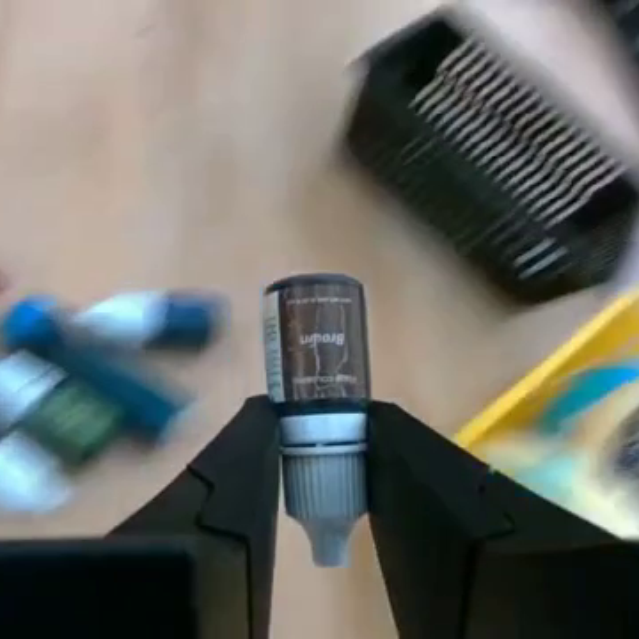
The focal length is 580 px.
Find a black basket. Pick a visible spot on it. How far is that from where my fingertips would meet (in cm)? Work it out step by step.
Where the fingertips would meet: at (317, 421), depth ~ 10.9 cm
Black basket: at (545, 251), depth ~ 25.3 cm
Ahead = object depth - fingertip depth = 25.3 - 10.9 = 14.4 cm
Right of the fingertips ~ 11.5 cm
Down from the fingertips ~ -5.0 cm
Distance = sqrt(ahead**2 + right**2 + down**2) = sqrt(14.4**2 + 11.5**2 + (-5.0)**2) = 19.1 cm
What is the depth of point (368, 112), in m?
0.266
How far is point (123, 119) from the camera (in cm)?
26.2
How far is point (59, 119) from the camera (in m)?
0.247
